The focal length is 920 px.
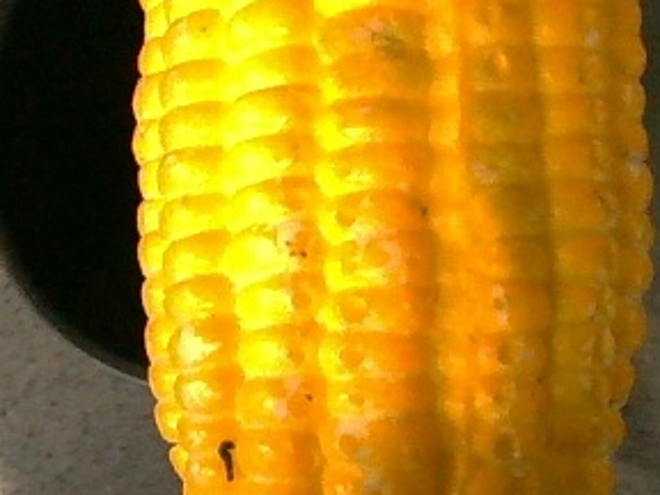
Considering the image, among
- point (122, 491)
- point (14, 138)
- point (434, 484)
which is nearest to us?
point (434, 484)

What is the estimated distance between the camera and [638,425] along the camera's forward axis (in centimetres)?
26.1

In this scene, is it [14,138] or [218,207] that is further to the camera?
[14,138]

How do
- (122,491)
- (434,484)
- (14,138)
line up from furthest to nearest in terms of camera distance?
(122,491), (14,138), (434,484)

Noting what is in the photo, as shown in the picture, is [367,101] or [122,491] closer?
[367,101]

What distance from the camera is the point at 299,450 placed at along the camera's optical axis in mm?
70

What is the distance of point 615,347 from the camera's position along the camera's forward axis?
0.252ft

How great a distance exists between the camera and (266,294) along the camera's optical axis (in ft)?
0.239

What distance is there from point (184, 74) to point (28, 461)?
11.24 inches

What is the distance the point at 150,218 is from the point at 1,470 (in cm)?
28.6

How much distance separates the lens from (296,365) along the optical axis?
2.81 inches

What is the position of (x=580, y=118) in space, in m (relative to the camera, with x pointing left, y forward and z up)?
(-0.020, 0.076, 0.010)

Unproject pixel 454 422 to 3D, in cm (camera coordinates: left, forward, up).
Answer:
(-1.0, 7.0, -1.4)

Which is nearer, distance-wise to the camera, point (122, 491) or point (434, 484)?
point (434, 484)

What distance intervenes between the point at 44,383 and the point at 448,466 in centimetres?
29.2

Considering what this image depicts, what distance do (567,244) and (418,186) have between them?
13mm

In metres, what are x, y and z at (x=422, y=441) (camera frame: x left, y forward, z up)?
(-0.007, 0.069, -0.015)

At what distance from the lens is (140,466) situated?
0.316 m

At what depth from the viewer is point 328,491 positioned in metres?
0.070

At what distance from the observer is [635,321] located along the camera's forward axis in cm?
7.9

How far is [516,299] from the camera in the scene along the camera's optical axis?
0.071 meters
